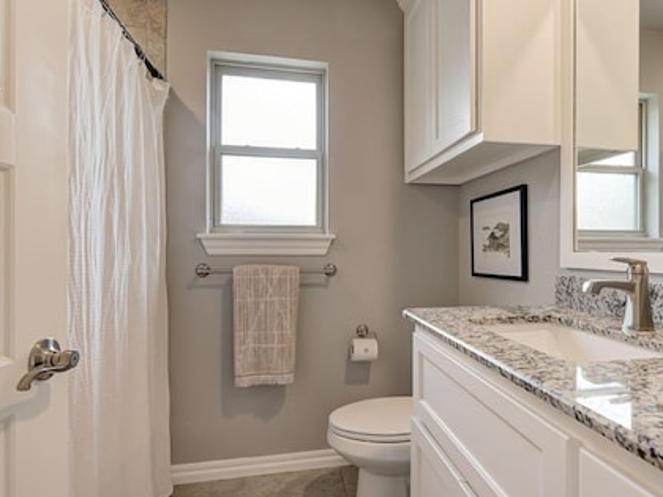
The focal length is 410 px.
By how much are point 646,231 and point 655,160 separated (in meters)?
0.19

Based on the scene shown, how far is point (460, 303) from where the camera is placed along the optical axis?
2184mm

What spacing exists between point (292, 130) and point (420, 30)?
816 millimetres

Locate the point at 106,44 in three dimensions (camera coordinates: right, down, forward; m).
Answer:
(-0.74, -0.68, 1.45)

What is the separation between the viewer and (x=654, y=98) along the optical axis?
3.25 feet

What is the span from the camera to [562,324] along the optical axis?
1160 mm

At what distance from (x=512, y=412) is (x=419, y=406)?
22.9 inches

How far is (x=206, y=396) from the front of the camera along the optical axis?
207 cm

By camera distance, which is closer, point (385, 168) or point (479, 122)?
point (479, 122)

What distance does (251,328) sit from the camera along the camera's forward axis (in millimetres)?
1994

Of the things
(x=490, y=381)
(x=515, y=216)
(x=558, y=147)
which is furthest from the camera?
(x=515, y=216)

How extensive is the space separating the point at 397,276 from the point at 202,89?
1344mm

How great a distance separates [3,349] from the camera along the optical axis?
0.75 m

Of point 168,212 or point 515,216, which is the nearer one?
point 515,216

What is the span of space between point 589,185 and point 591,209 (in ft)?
0.25

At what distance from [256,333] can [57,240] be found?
121cm

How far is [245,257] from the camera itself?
209cm

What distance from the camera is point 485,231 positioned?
6.15 feet

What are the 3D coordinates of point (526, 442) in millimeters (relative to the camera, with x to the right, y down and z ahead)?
(328, 324, 660)

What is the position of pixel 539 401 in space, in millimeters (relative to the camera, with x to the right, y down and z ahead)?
(339, 248, 638)

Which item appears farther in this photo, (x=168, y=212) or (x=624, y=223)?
(x=168, y=212)

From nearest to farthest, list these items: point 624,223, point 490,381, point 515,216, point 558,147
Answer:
point 490,381 → point 624,223 → point 558,147 → point 515,216

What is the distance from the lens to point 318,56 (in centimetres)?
214
